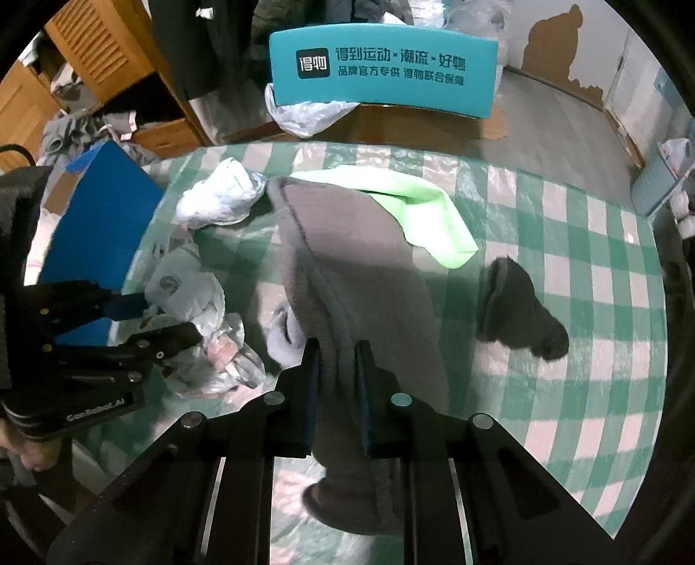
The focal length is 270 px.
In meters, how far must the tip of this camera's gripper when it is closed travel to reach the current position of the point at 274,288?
0.103

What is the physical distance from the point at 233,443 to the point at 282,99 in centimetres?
46.3

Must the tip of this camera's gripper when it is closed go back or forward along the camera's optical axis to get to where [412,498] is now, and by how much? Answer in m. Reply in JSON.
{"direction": "back", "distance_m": 0.086}

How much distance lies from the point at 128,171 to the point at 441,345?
0.354 meters

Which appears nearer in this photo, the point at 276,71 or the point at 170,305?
the point at 170,305

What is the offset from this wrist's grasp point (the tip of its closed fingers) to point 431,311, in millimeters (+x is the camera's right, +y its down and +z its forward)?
(63, -16, 42)

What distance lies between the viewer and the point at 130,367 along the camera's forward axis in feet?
0.339

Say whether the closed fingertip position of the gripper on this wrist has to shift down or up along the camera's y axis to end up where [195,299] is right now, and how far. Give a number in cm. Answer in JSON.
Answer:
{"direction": "up", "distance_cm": 2.4}

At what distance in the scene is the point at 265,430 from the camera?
64 mm

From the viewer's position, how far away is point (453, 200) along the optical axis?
0.204 meters

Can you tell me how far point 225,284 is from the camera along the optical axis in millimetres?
219

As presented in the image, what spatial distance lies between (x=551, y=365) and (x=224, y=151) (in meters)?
0.375

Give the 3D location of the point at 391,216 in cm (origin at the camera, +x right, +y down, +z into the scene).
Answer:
(4.1, -4.8, 19.4)

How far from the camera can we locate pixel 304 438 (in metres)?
0.064

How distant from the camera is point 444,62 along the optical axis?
10.24 inches

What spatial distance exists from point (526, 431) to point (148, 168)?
0.539 meters

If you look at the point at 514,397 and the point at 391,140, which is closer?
the point at 514,397

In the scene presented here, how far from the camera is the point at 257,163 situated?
0.797 feet

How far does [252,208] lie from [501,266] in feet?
0.695

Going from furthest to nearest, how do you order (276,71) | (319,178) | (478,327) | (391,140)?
(391,140), (276,71), (319,178), (478,327)

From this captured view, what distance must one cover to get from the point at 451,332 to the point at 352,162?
165 millimetres

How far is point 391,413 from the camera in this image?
0.073 m

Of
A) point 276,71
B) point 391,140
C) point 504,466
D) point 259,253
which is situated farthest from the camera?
point 391,140

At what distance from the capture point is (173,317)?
0.499 ft

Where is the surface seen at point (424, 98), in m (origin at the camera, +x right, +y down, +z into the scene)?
(0.131, -0.270, 0.315)

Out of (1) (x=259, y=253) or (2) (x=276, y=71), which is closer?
(1) (x=259, y=253)

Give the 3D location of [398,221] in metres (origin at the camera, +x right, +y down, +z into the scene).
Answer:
(0.048, -0.046, 0.198)
